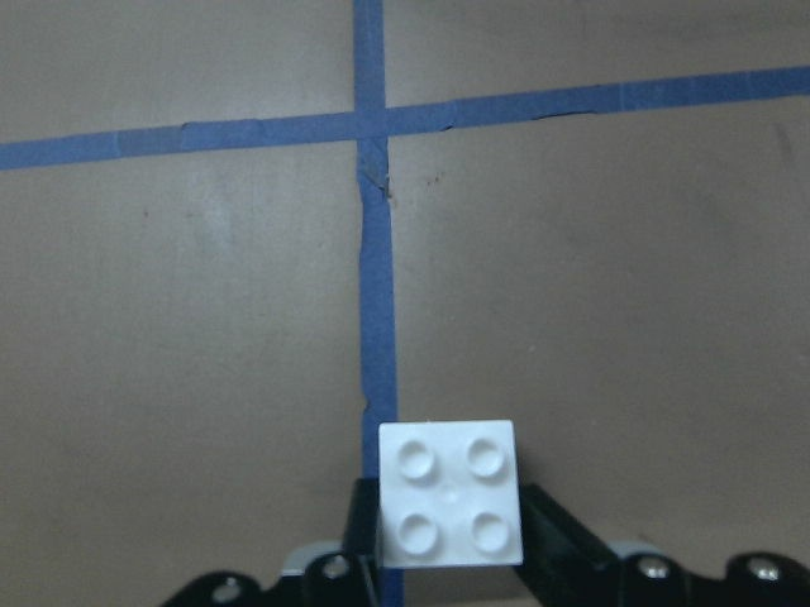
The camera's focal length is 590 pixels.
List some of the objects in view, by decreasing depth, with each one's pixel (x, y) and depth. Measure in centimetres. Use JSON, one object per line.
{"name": "blue tape", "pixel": [371, 119], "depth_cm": 18.5}
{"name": "blue tape", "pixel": [376, 272], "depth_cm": 17.2}

